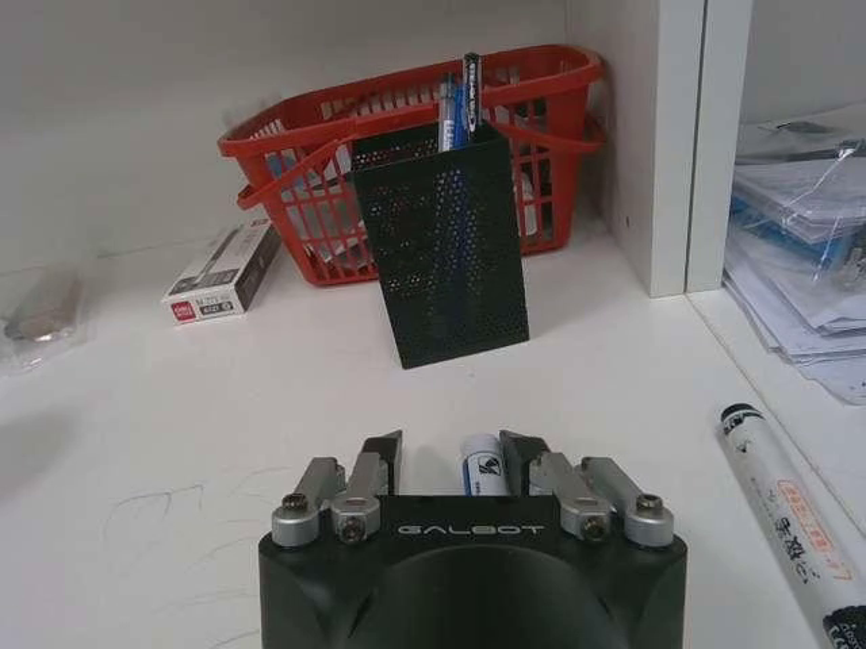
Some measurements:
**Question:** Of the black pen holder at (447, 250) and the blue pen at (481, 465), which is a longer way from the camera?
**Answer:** The black pen holder.

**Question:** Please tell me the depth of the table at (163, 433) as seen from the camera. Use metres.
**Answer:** I'd estimate 0.284 metres.

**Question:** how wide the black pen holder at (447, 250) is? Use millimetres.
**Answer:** It's about 70 millimetres across.

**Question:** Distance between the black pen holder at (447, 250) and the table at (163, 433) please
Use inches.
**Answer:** roughly 7.1 inches

